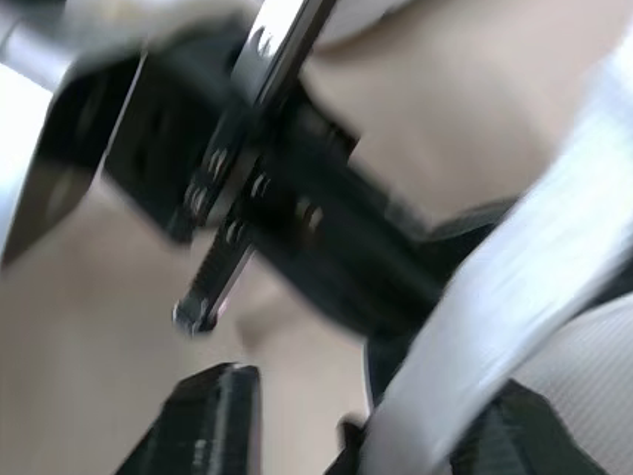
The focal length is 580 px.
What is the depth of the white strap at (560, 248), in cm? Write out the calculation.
True size ≈ 1.5 cm
Edge pixels: (511, 214), (607, 280)
Size in pixels = sqrt((607 - 511)^2 + (280 - 214)^2) = 116 px
Depth = focal length * true size / size in pixels = 580 * 1.5 / 116 = 7.5 cm
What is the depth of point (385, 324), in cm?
13.1
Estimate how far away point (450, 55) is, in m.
0.208
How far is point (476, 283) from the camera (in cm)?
7.8
